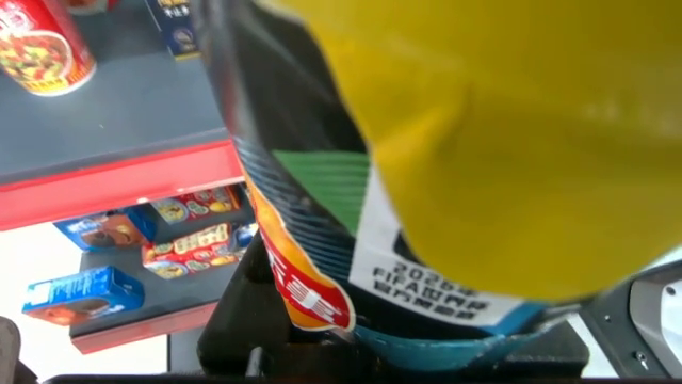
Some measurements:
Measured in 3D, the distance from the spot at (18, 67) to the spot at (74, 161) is 90 millimeters.
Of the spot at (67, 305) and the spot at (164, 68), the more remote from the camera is the spot at (67, 305).
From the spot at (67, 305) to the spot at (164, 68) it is 377 millimeters.
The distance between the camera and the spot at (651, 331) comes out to 294 millimeters.
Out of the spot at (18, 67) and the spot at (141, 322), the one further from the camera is the spot at (141, 322).
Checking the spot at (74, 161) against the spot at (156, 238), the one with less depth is the spot at (74, 161).
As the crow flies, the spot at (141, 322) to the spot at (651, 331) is 617 millimeters.
